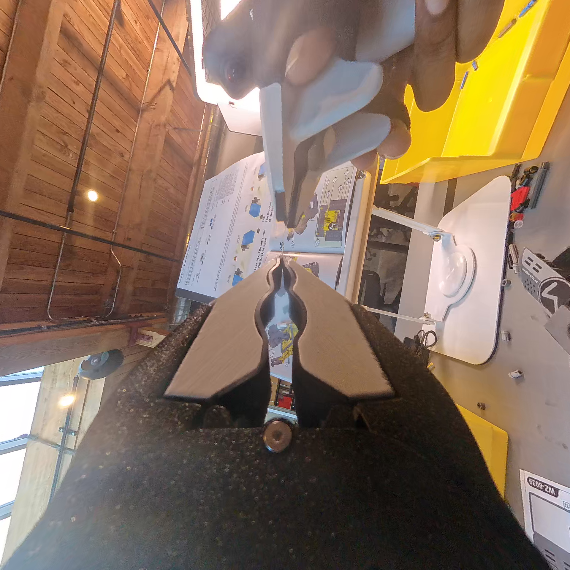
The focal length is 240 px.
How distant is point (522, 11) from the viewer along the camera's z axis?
11.50 inches

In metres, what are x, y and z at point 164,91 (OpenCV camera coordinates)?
(-1.508, -2.427, 2.996)

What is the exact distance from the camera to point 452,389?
310mm

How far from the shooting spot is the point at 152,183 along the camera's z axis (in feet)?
9.835

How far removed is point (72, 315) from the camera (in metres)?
2.623

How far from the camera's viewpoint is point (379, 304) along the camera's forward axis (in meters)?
2.017

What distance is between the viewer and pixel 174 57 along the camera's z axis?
3006 millimetres

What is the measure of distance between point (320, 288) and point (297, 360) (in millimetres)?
41

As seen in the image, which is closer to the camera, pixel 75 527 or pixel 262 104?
pixel 75 527

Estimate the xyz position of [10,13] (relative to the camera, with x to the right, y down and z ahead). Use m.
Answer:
(-2.027, -2.001, 1.764)

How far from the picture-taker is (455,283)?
0.326m

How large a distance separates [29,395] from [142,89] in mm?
4115

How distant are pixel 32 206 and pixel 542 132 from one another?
3.153m

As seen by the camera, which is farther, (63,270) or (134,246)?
(134,246)

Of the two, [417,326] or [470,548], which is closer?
[470,548]

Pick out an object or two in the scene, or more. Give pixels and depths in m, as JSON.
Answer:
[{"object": "instruction booklet", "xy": [234, 222], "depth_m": 0.447}, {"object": "white stand", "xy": [472, 271], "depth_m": 0.300}]

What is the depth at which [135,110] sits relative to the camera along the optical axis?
9.616ft

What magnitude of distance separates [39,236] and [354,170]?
9.876 ft
